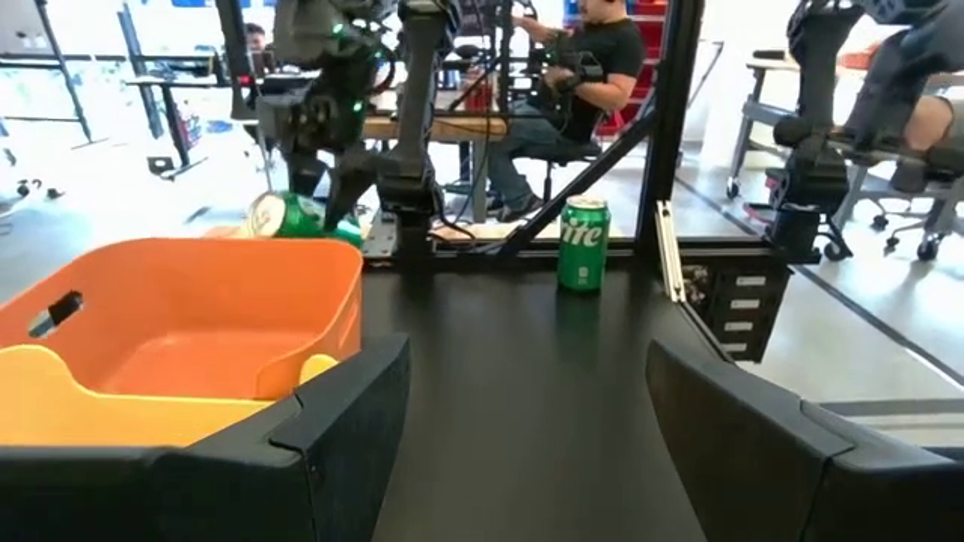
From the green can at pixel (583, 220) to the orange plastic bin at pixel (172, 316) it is 19.6 inches.
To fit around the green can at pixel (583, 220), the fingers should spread 2.4 inches.
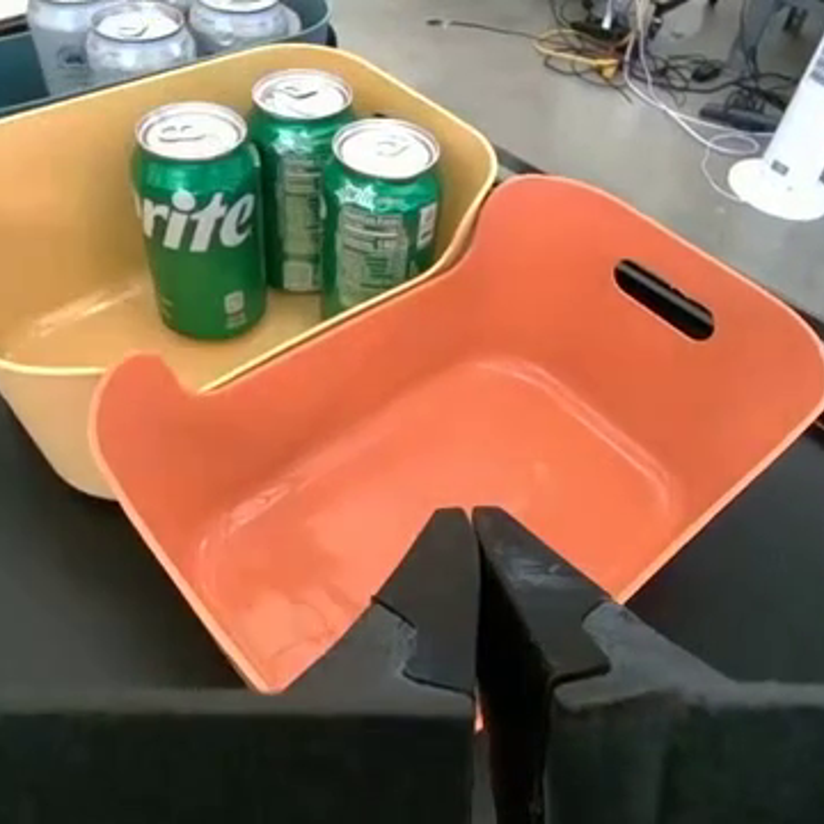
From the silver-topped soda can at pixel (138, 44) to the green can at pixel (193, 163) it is 5.3 inches.
